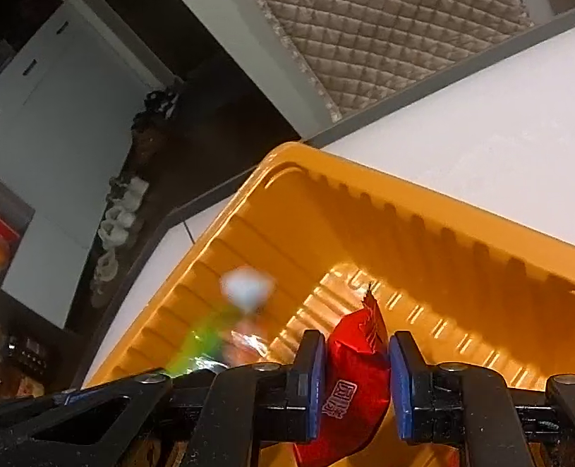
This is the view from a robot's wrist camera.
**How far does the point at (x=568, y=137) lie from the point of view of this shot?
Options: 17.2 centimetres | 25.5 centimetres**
25.5 centimetres

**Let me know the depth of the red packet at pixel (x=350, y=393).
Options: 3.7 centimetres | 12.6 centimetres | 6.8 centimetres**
12.6 centimetres

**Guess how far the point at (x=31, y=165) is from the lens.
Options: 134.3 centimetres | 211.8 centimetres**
211.8 centimetres

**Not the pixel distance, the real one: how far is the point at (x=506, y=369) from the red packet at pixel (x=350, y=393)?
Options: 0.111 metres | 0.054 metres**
0.111 metres

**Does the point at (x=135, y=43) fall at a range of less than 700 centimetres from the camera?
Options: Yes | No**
Yes

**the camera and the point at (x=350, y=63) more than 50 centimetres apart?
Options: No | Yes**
Yes

